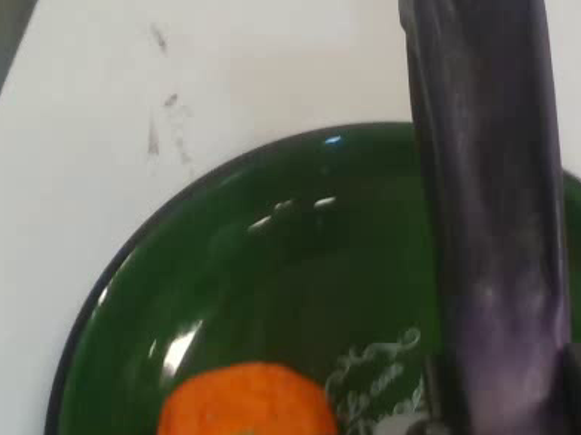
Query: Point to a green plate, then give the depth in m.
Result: (303, 265), 0.347 m
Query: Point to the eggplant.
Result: (489, 204)
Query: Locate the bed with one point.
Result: Can't see any bed.
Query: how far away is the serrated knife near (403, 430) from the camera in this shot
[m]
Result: Serrated knife not visible.
